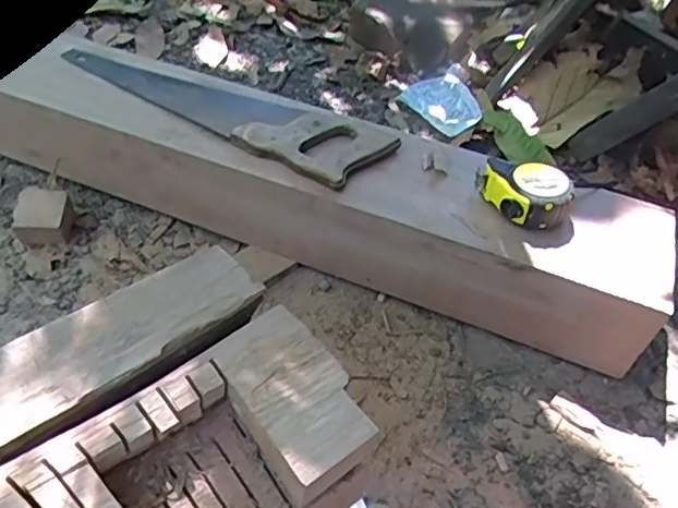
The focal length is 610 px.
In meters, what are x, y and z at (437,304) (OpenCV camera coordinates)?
(0.127, 0.065, 0.784)

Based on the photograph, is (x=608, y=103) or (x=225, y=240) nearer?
(x=225, y=240)

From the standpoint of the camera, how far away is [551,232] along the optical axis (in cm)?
69.2

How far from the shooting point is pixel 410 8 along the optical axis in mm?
1327

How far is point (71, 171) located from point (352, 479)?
0.733 meters

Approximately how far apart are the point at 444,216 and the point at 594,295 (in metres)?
0.189

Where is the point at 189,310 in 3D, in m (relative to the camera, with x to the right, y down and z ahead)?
(-0.097, 0.036, 0.392)

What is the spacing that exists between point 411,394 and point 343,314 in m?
0.144

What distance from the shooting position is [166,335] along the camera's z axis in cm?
38.0

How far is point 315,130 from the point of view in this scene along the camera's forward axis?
2.652ft

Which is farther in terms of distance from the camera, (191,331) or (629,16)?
(629,16)

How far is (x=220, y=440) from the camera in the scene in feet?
1.247

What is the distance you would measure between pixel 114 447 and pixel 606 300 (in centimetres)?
51.8

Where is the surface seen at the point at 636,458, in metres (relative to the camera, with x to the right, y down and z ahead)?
(0.326, 0.225, 0.669)

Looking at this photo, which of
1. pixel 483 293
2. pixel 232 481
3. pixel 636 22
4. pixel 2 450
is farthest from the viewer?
pixel 636 22

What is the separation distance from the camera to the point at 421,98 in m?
1.172

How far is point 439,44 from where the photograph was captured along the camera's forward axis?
126.0 cm

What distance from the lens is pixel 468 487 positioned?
64.7 cm

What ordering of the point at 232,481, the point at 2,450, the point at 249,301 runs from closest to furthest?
the point at 2,450 → the point at 232,481 → the point at 249,301

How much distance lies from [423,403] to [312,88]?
0.701 metres

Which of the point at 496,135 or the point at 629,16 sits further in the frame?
the point at 629,16

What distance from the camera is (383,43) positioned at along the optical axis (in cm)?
125.8

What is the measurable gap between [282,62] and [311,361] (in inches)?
38.55
